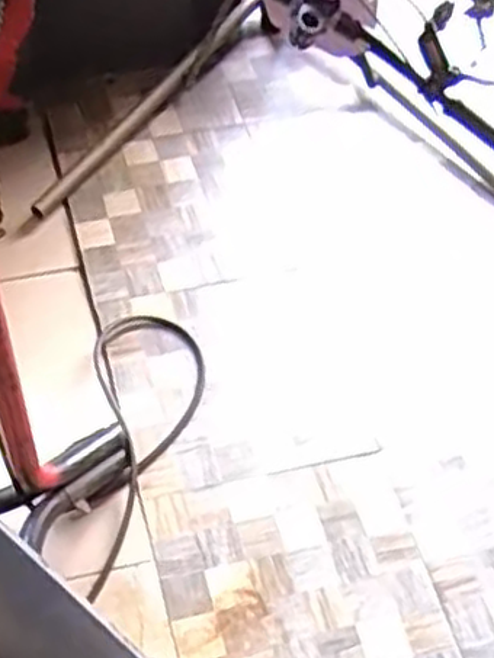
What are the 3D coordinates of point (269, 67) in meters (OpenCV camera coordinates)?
(0.046, -0.552, 1.986)

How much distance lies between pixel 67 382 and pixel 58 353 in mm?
55

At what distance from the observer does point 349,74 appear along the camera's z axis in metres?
1.966

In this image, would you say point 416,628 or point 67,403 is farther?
point 67,403

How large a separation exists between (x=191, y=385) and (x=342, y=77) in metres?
0.794

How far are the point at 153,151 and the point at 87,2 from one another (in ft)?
1.047

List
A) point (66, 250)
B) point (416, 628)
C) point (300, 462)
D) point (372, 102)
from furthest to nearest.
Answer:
point (372, 102) > point (66, 250) > point (300, 462) > point (416, 628)

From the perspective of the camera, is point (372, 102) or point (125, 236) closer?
point (125, 236)

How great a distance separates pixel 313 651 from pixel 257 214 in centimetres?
83.8

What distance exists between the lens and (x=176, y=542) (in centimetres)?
139.6

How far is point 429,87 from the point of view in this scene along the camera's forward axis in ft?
4.445

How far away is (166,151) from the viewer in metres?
1.834

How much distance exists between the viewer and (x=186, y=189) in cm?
179.6

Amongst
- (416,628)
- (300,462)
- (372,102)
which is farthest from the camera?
(372,102)

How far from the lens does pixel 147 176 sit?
1.805m

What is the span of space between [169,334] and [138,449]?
9.90 inches

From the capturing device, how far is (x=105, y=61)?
1823mm

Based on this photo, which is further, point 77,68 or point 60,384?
point 77,68

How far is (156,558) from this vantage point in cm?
138.2

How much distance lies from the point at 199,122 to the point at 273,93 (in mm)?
183

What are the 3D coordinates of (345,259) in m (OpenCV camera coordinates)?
(0.183, -0.131, 1.767)

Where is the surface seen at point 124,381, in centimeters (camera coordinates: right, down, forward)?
(-20.5, 8.7, 152.9)

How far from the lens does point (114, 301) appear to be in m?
1.650
